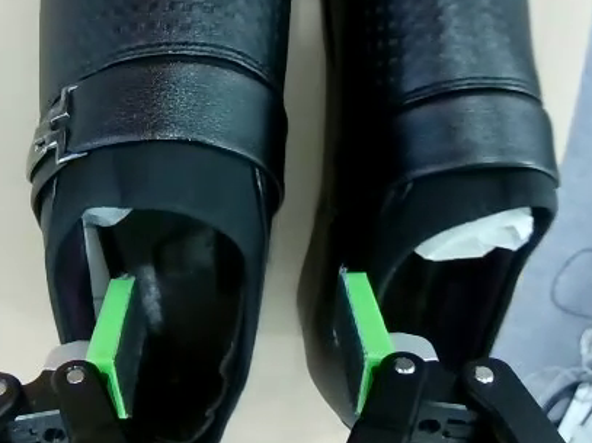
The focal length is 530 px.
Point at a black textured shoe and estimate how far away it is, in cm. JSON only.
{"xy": [156, 161], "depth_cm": 12.2}
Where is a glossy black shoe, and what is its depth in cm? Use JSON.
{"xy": [438, 122], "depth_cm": 14.5}
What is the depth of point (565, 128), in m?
0.24
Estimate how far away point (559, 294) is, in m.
1.43
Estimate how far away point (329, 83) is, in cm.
21.2
